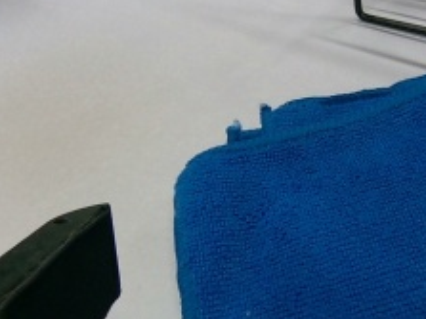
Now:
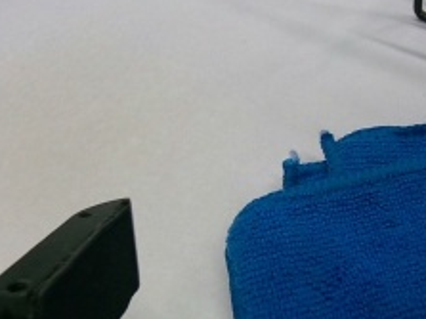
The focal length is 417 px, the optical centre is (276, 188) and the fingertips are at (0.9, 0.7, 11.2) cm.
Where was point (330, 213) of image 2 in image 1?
[259, 163]
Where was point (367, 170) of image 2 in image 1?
[292, 129]
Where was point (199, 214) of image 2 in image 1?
[163, 179]
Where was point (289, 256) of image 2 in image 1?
[220, 193]
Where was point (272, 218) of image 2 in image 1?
[209, 165]
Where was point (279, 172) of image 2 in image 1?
[224, 138]
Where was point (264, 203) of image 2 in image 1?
[205, 155]
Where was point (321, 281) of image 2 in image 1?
[247, 214]
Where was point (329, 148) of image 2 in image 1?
[266, 117]
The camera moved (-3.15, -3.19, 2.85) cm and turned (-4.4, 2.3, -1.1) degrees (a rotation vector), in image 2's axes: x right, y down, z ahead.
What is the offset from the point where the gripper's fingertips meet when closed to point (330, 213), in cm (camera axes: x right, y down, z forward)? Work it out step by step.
Same point in image 1: (259, 163)
Lens distortion: small
Corrected for the turn = (259, 163) rotated by (4.4, -2.3, 1.1) degrees = (243, 130)
Parallax in x = 243 - 330 = -87 px
Pixels from centre = 243 - 276 = -33 px
Depth = (focal length · move right - pixels from centre · move ahead) / parallax = (417 · (-3.15) - (-33) · 2.85) / (-87) = (-1313.55 - (-94.05)) / (-87) = -1219.5 / (-87) = 14.0 cm
Right of the camera = (x - centre x) · depth / focal length = (330 - 276) · 14.0 / 417 = 1.8 cm
Down from the camera = (y - centre y) · depth / focal length = (213 - 188) · 14.0 / 417 = 0.8 cm
Offset = (right, down, depth) - fingertips = (1.8, 0.8, 14.0) - (0.9, 0.7, 11.2) = (0.9, 0.1, 2.8) cm
Would the fingertips close on that exact spot? no
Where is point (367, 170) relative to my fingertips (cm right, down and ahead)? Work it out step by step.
Same point in image 1: (292, 129)
Lens distortion: small
Corrected for the turn = (292, 129) rotated by (4.4, -2.3, 1.1) degrees = (277, 96)
Parallax in x = 277 - 367 = -90 px
Pixels from centre = 277 - 276 = 1 px
Depth = (focal length · move right - pixels from centre · move ahead) / parallax = (417 · (-3.15) - 1 · 2.85) / (-90) = (-1313.55 - 2.85) / (-90) = -1316.4 / (-90) = 14.6 cm
Right of the camera = (x - centre x) · depth / focal length = (367 - 276) · 14.6 / 417 = 3.2 cm
Down from the camera = (y - centre y) · depth / focal length = (170 - 188) · 14.6 / 417 = -0.6 cm
Offset = (right, down, depth) - fingertips = (3.2, -0.6, 14.6) - (0.9, 0.7, 11.2) = (2.3, -1.3, 3.4) cm
Would the fingertips close on that exact spot? no
